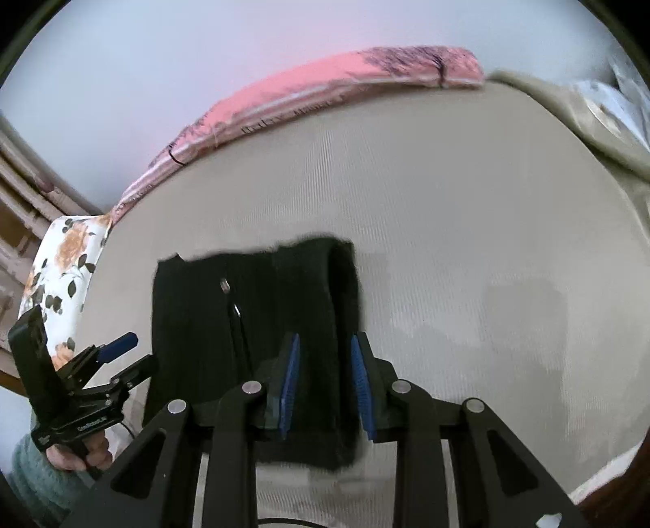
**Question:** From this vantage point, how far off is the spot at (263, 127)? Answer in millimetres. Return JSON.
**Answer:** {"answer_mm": 443}

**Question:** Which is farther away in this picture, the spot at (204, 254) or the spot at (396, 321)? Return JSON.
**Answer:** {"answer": "spot at (204, 254)"}

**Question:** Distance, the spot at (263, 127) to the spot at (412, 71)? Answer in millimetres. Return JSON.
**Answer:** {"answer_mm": 313}

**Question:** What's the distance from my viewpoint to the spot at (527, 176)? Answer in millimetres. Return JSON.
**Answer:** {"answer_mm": 212}

